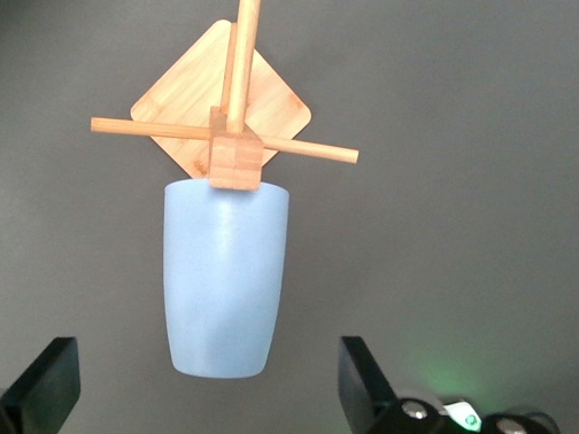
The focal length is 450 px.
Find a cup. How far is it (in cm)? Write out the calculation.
Pixel: (224, 234)
Opposite edges: (165, 275), (280, 282)
Apparent size = √((280 - 165)² + (282 - 275)²) = 115 px
True size ≈ 6.7 cm
Distance = focal length × true size / apparent size = 450 × 6.7 / 115 = 26.2 cm
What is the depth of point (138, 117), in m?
0.533
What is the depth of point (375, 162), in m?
0.569
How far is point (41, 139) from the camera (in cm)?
54.4
